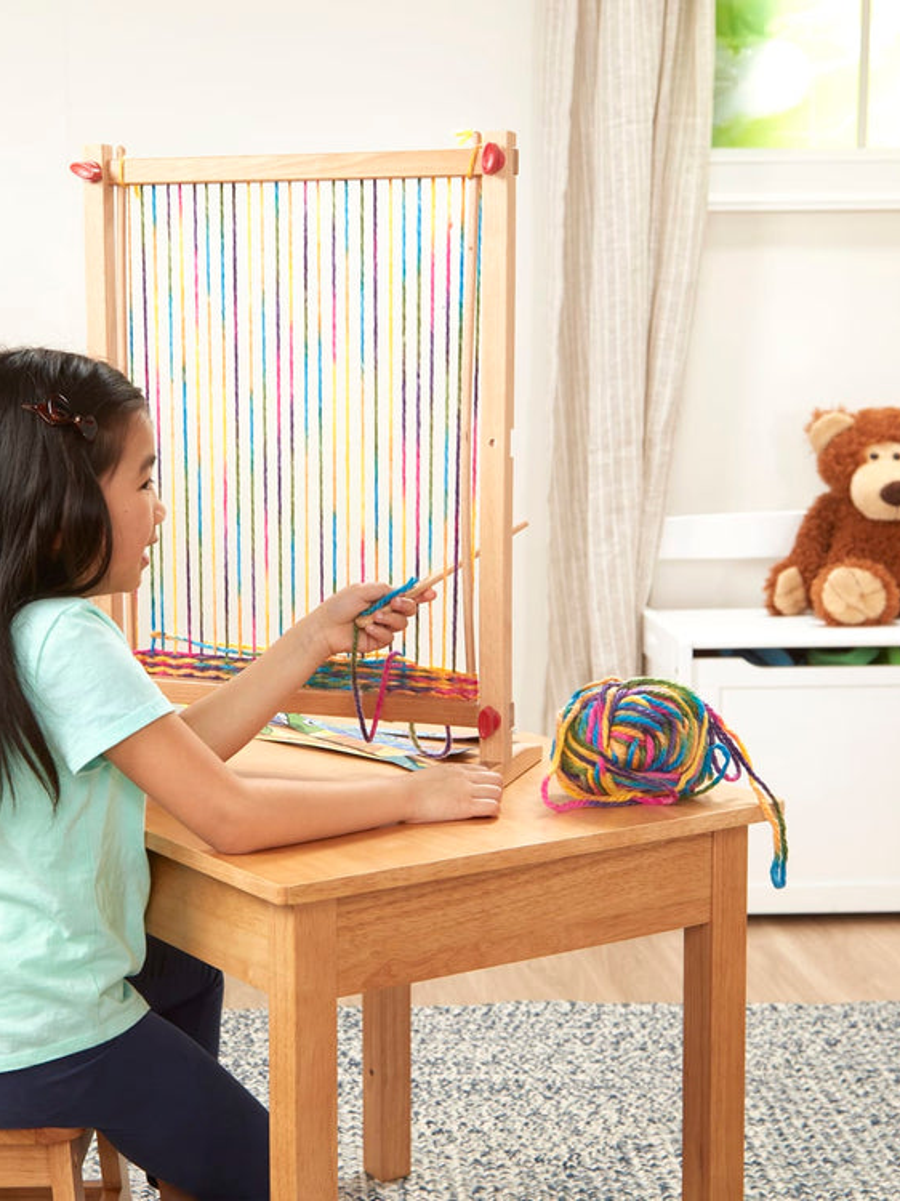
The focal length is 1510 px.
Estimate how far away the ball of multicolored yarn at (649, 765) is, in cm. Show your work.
Endpoints: (551, 742), (785, 827)
Real span: about 20.6 cm
Span in pixels = sqrt((785 - 551)^2 + (827 - 742)^2) = 249 px
Distance = focal length * real span / span in pixels = 1510 * 20.6 / 249 = 124.9 cm
